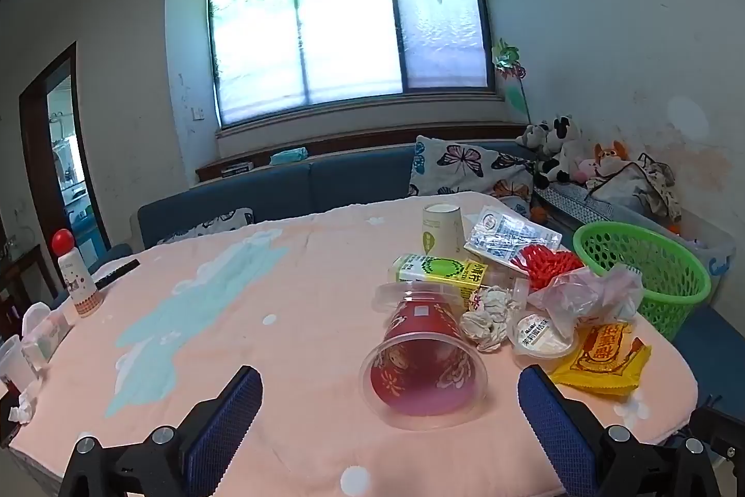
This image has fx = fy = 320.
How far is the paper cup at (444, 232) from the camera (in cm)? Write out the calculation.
True span ≈ 6.0 cm
Endpoints: (421, 236), (463, 230)
Span in pixels = √((463 − 421)² + (236 − 230)²) = 42 px
Depth = focal length × true span ÷ span in pixels = 320 × 6.0 ÷ 42 = 45.7 cm
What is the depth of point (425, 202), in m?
0.739
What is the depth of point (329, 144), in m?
1.618
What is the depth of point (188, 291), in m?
0.485
